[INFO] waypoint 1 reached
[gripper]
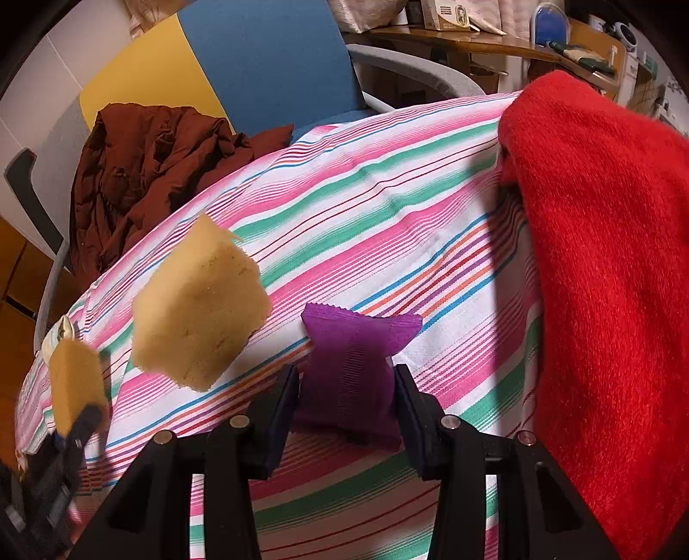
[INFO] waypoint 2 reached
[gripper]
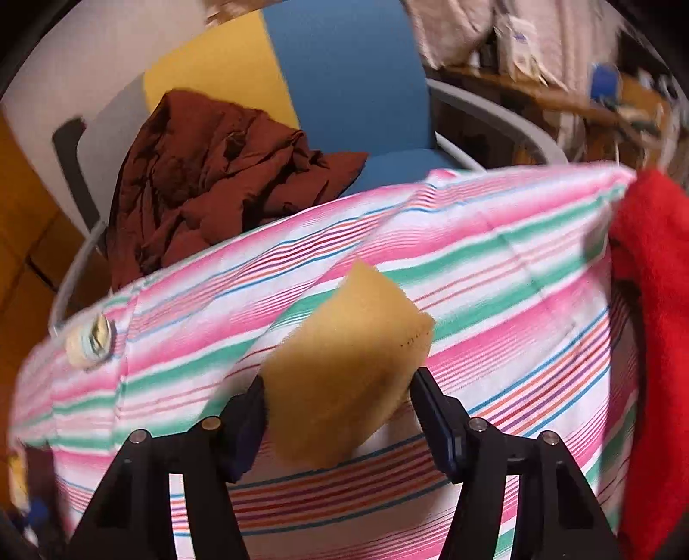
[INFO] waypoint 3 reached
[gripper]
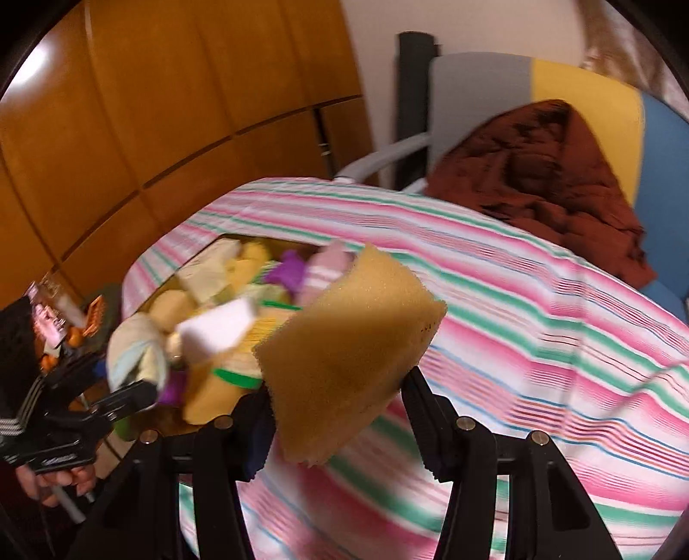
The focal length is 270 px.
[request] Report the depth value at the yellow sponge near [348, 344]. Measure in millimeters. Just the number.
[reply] 92
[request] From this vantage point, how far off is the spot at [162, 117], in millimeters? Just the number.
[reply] 532
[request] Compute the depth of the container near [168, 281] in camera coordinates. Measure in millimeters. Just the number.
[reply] 339
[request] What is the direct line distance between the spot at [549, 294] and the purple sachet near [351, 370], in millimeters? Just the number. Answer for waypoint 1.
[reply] 89
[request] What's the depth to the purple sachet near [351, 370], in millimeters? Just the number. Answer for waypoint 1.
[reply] 105
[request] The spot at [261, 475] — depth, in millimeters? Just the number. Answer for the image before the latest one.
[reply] 121
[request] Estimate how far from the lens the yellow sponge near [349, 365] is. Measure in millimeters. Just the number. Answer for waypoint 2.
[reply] 92
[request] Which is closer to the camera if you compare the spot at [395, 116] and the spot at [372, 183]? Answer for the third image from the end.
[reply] spot at [372, 183]
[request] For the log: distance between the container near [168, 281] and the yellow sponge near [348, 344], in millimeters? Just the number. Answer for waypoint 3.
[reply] 367
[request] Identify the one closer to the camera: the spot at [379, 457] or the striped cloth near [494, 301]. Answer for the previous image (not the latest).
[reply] spot at [379, 457]
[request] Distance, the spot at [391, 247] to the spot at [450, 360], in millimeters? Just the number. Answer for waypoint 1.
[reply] 75
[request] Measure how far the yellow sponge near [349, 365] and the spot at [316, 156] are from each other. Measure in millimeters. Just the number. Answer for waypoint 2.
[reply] 519
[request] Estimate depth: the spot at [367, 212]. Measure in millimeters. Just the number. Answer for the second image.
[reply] 216
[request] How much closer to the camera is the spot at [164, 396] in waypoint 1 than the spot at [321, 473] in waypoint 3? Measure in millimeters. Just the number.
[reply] 26
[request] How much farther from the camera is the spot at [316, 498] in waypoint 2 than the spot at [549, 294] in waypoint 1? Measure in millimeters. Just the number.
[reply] 27
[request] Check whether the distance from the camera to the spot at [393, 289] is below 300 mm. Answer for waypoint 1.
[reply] yep
